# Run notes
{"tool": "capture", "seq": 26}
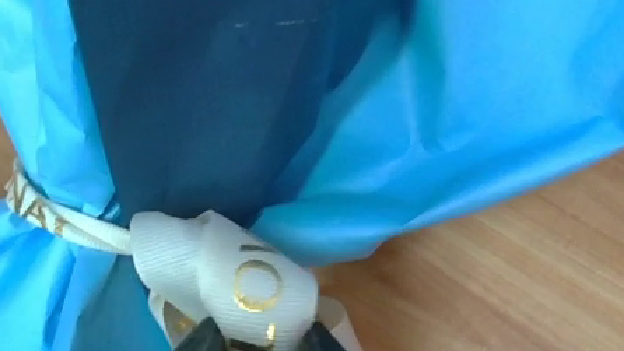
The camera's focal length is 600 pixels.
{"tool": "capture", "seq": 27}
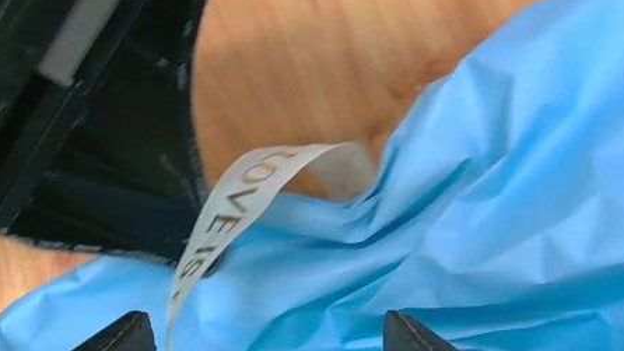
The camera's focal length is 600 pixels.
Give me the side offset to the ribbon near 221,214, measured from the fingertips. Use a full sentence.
The lateral shift required before the jaws line up with the ribbon near 221,214 is 0.8 centimetres to the left.
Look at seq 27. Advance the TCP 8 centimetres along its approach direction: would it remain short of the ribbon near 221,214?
No
